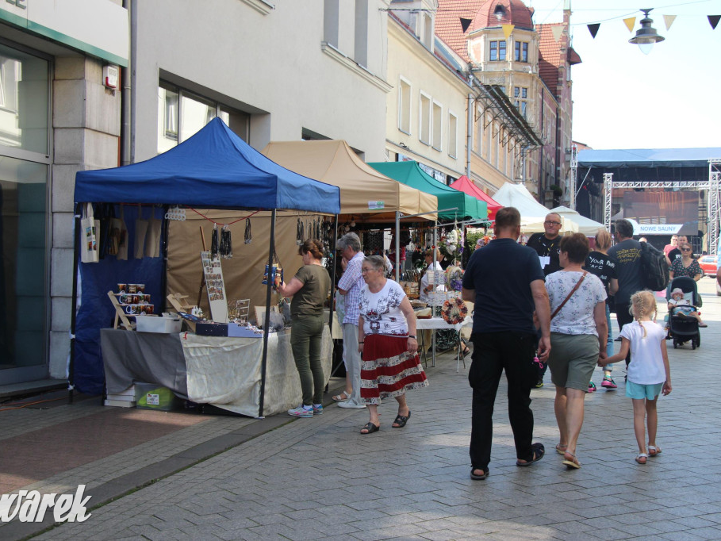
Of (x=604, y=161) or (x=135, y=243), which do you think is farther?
(x=604, y=161)

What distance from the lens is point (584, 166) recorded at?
183 ft

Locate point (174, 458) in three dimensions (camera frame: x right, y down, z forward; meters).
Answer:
(-1.39, 1.40, 6.20)

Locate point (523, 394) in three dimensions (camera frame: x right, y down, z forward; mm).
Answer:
(1146, 875, 5816)

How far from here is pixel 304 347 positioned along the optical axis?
7.95 m

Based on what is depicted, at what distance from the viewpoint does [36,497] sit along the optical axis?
5140mm

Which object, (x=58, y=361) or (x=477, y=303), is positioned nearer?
(x=477, y=303)

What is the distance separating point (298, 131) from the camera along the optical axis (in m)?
14.7

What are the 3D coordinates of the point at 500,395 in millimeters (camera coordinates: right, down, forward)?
(1570, 1397, 9225)

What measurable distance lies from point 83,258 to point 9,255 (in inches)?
43.4

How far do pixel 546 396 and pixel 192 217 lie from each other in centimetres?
490

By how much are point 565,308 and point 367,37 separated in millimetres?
13254

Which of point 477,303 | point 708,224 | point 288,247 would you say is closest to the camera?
point 477,303

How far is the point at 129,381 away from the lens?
8.12 meters

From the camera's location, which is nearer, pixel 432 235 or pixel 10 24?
pixel 10 24

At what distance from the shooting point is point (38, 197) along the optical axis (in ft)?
29.9

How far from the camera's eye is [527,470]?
588 centimetres

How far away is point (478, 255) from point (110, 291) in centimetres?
434

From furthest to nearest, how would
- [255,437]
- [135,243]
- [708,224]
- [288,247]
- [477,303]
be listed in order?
[708,224], [288,247], [135,243], [255,437], [477,303]

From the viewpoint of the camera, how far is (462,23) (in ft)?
61.7

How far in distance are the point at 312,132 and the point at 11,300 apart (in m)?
7.85

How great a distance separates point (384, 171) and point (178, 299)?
645cm

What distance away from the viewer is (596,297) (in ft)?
19.7
